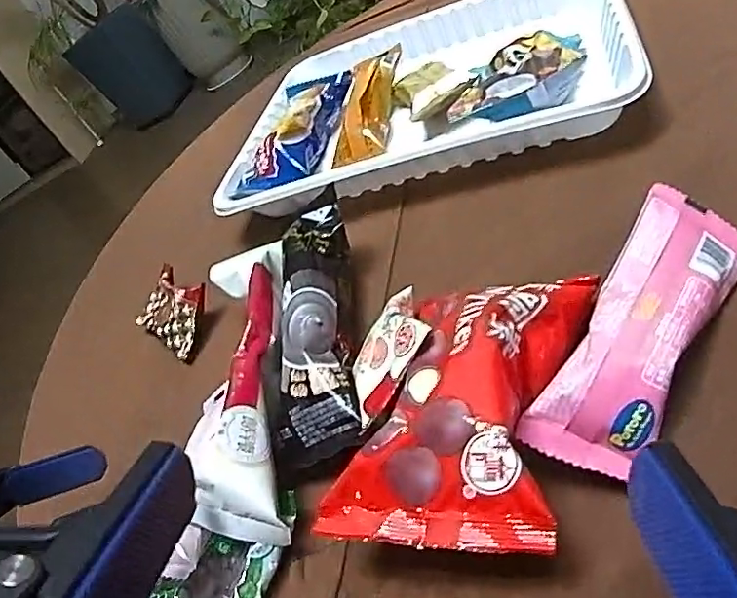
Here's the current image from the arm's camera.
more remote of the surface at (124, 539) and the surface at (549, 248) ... The surface at (549, 248).
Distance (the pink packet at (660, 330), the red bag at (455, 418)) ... 0.077 m.
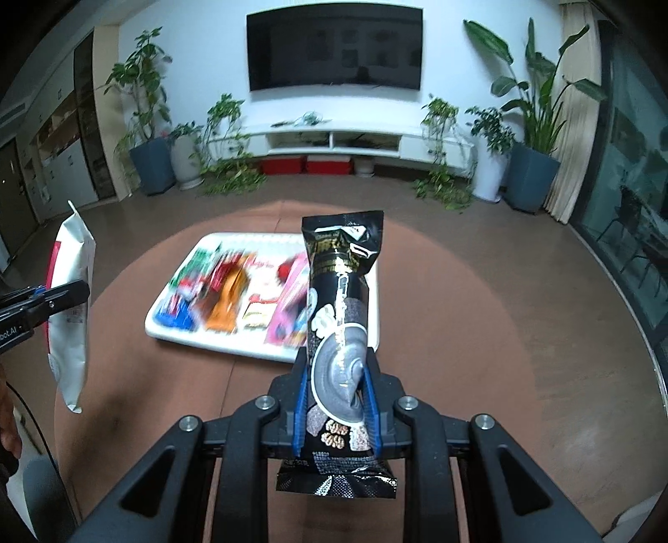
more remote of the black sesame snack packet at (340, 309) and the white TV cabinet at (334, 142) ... The white TV cabinet.
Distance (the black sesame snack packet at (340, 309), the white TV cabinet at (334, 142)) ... 2.031 m.
